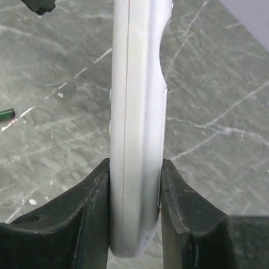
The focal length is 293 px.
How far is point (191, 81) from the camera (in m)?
0.510
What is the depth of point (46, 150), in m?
0.352
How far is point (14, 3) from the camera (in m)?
0.410
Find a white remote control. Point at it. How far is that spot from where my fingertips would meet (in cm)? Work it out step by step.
Where the fingertips would meet: pixel (137, 165), depth ≈ 14.9 cm
White remote control: pixel (138, 103), depth ≈ 11.1 cm
Forward = object depth - fingertip depth = 11.1 - 14.9 = -3.8 cm
Right of the fingertips ≈ 0.2 cm
Down from the fingertips ≈ -2.8 cm
Distance = √(forward² + right² + down²) = √((-3.8)² + 0.2² + (-2.8)²) = 4.7 cm
